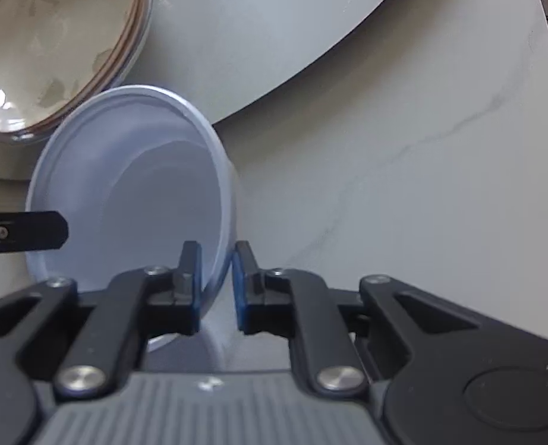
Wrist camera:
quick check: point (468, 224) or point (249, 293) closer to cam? point (249, 293)
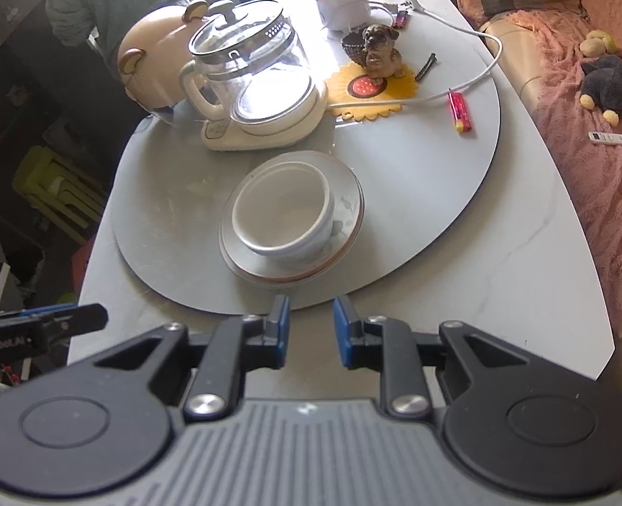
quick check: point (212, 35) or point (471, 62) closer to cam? point (212, 35)
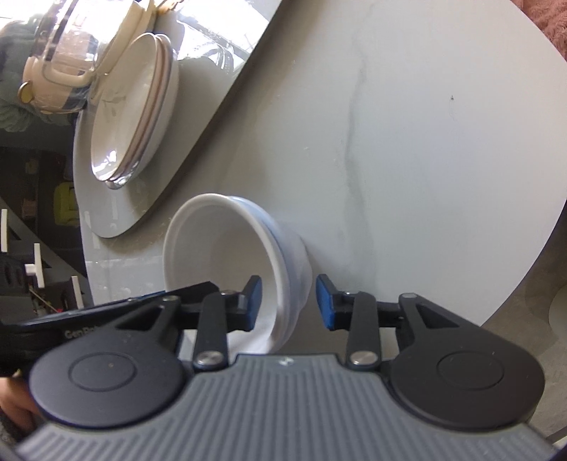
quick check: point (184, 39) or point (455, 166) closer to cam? point (455, 166)
